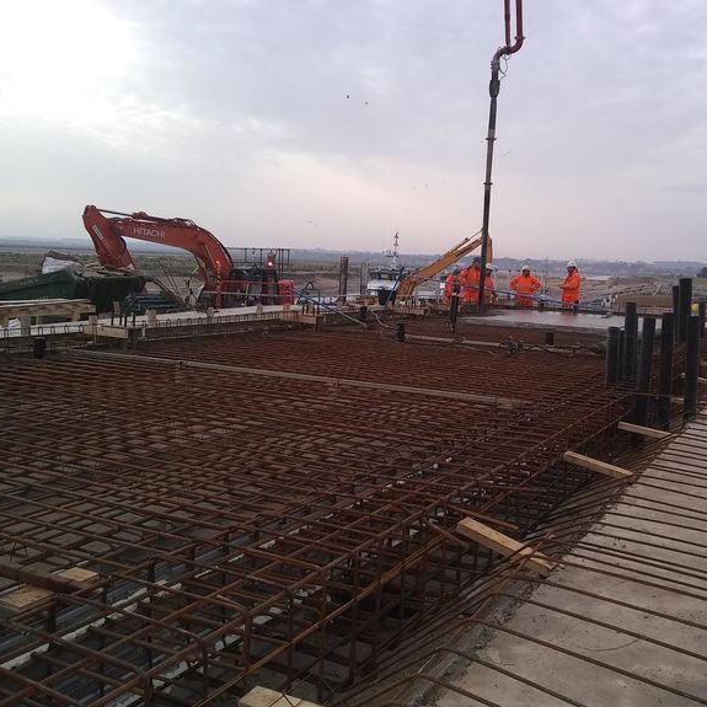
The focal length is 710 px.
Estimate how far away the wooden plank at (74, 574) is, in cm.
381.6
